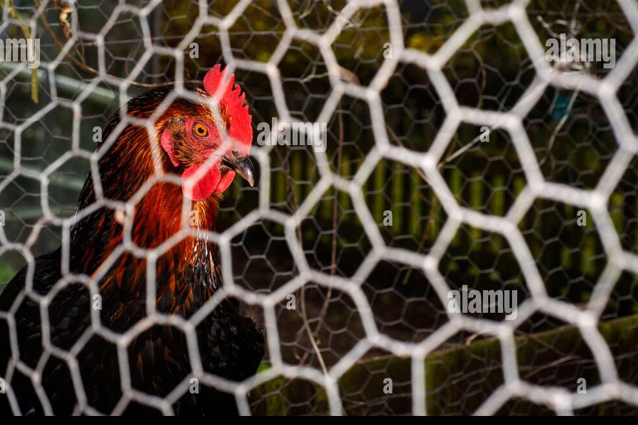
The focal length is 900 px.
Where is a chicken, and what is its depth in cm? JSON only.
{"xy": [126, 271], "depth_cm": 56.7}
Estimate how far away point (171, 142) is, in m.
0.567
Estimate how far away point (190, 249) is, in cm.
57.9
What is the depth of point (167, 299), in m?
0.569
